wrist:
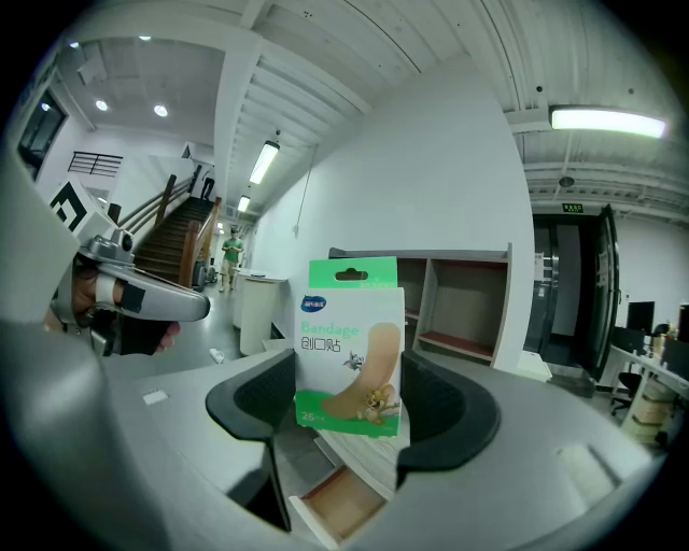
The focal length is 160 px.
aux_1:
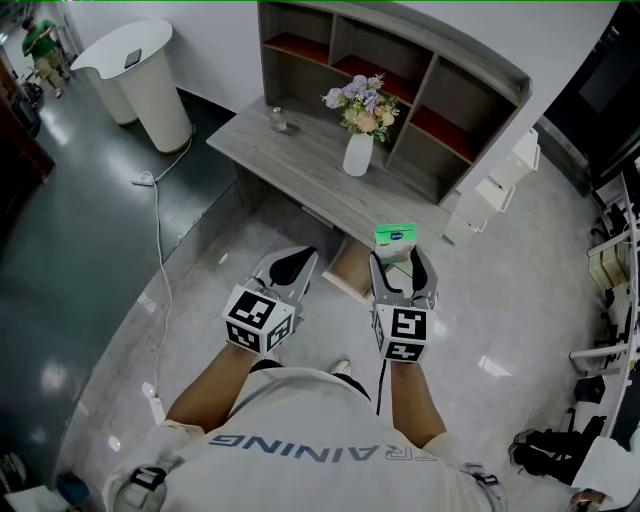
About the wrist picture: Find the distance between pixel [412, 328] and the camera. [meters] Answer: 0.638 m.
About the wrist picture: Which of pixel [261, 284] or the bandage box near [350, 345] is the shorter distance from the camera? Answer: The bandage box near [350, 345].
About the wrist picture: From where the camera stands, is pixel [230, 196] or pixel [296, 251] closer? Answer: Pixel [296, 251].
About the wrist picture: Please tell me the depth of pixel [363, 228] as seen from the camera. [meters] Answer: 0.974 m.
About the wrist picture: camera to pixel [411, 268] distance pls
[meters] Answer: 0.678 m.
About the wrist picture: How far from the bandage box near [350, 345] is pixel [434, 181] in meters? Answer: 0.841 m.
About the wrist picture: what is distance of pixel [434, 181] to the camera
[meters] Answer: 0.645 m.
